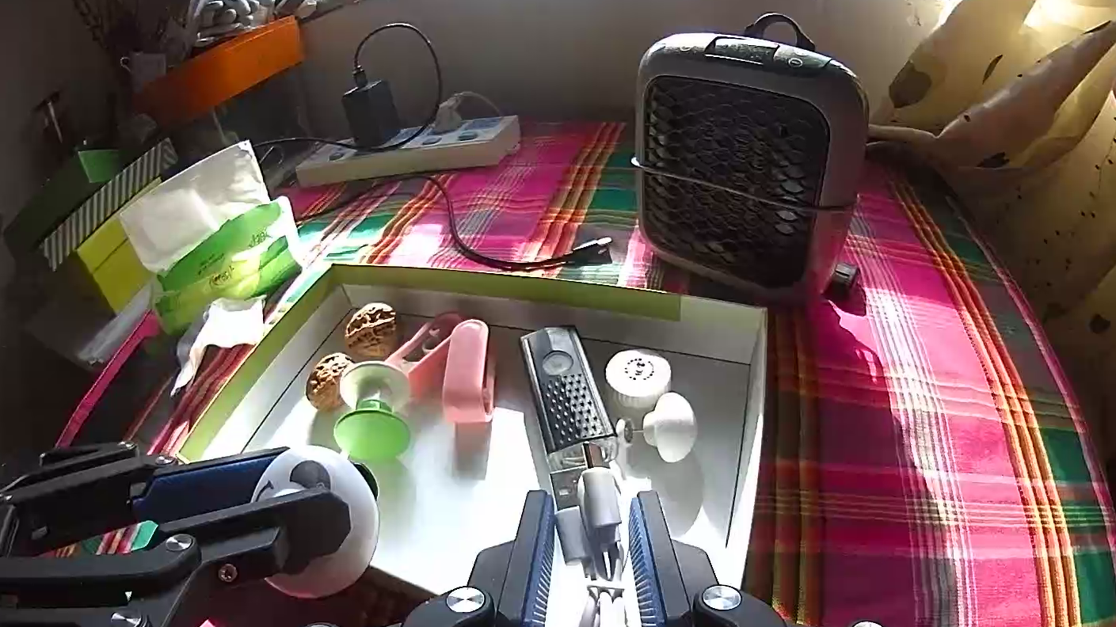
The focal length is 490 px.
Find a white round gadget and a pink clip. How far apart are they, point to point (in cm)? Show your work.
White round gadget: at (639, 375), depth ≈ 19.7 cm
Pink clip: at (468, 371), depth ≈ 20.3 cm
Gap in the image plane ≈ 7.1 cm
Depth gap = 20.3 - 19.7 = 0.6 cm
Distance = sqrt(gap in the image plane^2 + depth gap^2) = sqrt(7.1^2 + 0.6^2) = 7.1 cm
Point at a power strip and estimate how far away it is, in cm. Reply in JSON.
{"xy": [481, 142], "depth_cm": 39.1}
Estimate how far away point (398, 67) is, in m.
0.50
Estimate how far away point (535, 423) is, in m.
0.21
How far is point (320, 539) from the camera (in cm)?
10.8
